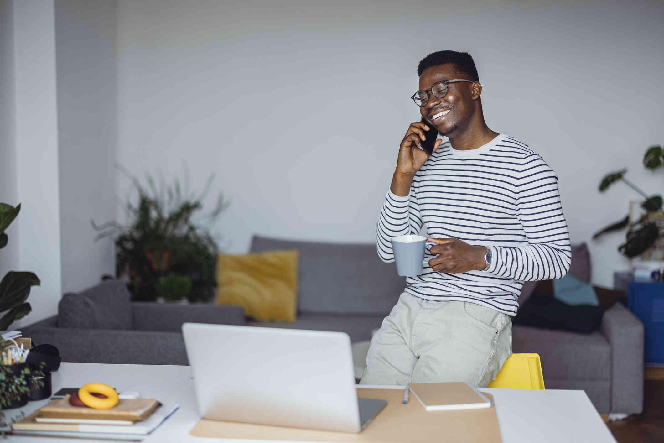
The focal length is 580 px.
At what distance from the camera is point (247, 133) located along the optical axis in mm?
3918

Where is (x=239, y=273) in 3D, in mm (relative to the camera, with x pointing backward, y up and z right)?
(-3410, -307, -548)

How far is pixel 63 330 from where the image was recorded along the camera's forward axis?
215 cm

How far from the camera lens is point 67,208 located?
323 cm

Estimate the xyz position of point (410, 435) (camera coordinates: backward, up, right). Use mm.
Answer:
(-967, -358, 132)

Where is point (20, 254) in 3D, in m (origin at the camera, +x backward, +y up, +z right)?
(-2.91, -0.17, -1.57)

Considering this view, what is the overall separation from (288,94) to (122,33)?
3.99 feet

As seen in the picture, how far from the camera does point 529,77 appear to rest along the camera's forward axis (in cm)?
371

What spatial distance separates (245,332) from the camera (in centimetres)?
92

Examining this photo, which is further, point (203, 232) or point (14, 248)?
point (203, 232)

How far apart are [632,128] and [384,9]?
69.3 inches

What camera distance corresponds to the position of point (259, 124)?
391cm

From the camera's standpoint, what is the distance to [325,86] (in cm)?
385

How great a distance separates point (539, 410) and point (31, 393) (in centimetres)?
97

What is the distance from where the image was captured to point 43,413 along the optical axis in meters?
1.03

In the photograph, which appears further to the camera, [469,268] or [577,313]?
[577,313]

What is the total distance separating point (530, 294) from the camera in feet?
11.0

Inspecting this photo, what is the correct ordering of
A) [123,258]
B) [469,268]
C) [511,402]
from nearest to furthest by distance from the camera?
1. [511,402]
2. [469,268]
3. [123,258]

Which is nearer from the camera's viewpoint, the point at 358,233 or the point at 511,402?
the point at 511,402

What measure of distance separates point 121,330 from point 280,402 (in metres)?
1.75

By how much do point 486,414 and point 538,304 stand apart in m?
2.38

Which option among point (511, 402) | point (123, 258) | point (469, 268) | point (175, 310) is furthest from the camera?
point (123, 258)

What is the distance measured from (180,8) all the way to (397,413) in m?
3.54
